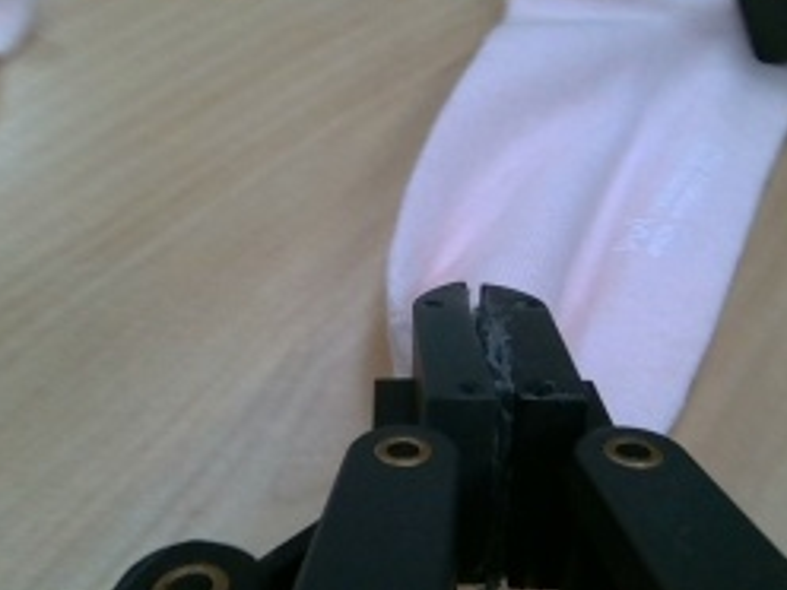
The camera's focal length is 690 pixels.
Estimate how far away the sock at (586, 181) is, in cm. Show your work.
Physical size ≈ 7.0 cm
Edge pixels: (442, 110), (737, 257)
Size in the image = √((737 - 442)² + (257 - 110)²) = 330 px
Depth = focal length × physical size / size in the image = 690 × 7.0 / 330 = 14.6 cm
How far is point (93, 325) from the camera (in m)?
0.122
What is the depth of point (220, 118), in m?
0.152
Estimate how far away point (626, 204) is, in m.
0.140
